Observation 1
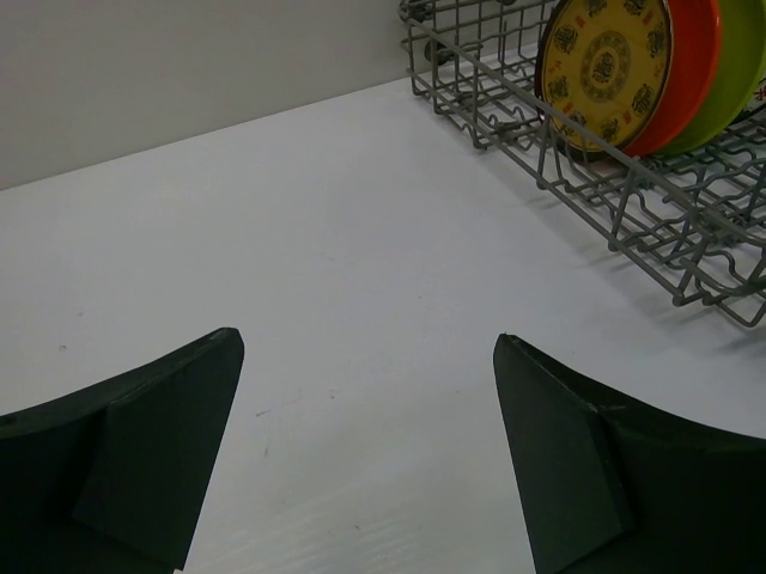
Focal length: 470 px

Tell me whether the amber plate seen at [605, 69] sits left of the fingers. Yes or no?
no
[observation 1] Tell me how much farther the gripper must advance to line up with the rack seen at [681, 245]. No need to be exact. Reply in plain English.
Something like 16 centimeters.
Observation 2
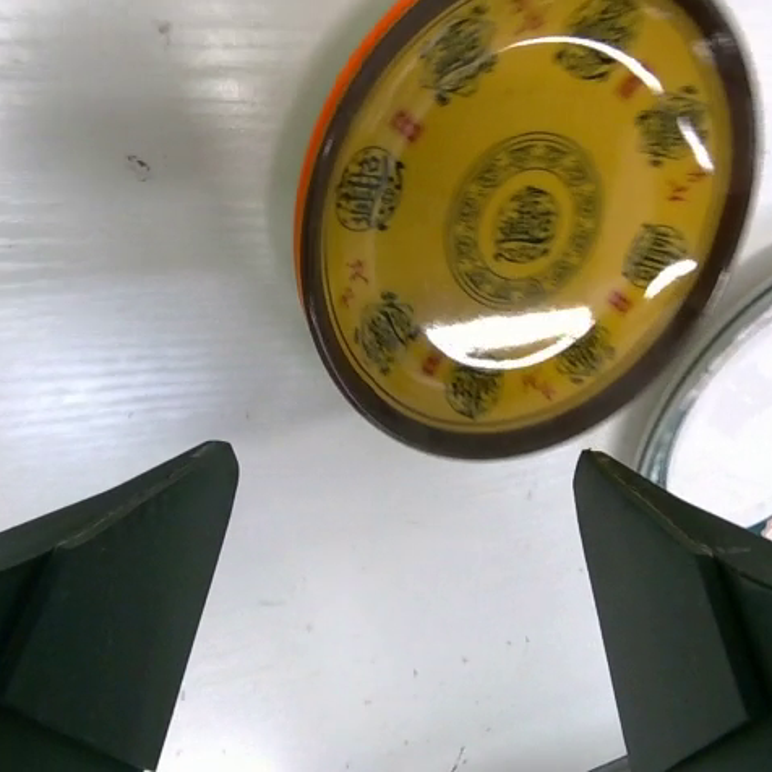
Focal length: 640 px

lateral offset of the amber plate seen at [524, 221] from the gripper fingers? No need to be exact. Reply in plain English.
From here, 4 centimeters right.
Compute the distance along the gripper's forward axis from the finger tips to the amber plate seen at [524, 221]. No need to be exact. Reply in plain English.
Estimated 8 centimeters.
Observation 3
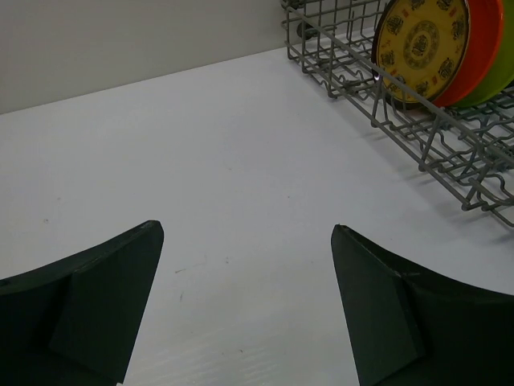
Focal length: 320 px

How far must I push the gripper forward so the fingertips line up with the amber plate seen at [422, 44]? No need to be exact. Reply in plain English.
Around 31 centimeters forward.
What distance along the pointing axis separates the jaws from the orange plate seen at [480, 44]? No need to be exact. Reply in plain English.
The orange plate seen at [480, 44] is 26 centimeters ahead.
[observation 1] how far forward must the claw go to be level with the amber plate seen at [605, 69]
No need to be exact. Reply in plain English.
Roughly 32 centimeters.
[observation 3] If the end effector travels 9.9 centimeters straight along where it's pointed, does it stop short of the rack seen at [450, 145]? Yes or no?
yes
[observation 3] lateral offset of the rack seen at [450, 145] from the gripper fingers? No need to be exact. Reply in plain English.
About 23 centimeters right, I think.
